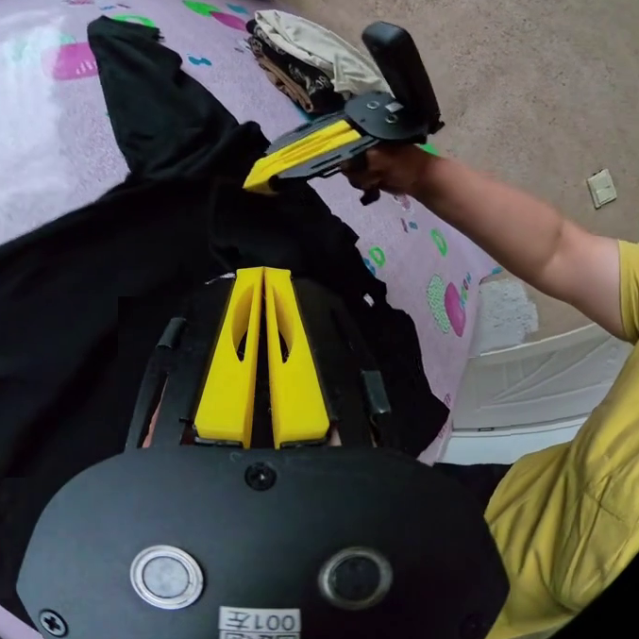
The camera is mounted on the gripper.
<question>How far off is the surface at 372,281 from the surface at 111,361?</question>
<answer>0.374m.</answer>
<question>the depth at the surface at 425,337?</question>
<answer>0.552m.</answer>
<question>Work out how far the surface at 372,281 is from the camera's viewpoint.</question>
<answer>0.429m.</answer>
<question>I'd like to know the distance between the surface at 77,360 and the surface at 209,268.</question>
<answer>0.167m.</answer>
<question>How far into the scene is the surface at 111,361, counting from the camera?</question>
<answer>0.195m.</answer>
